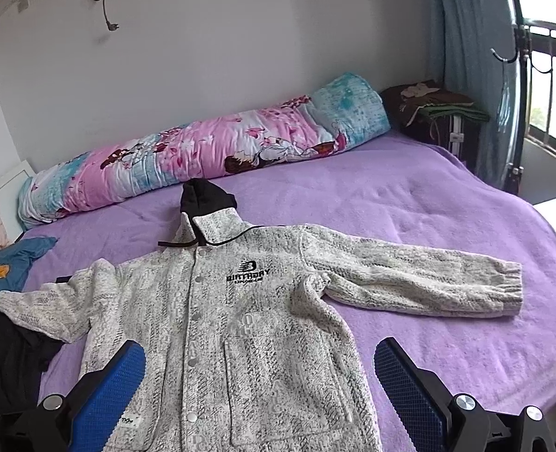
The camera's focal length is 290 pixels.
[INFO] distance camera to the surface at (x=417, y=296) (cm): 48.5
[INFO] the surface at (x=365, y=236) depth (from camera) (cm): 69.4
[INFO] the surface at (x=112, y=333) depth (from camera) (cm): 51.8
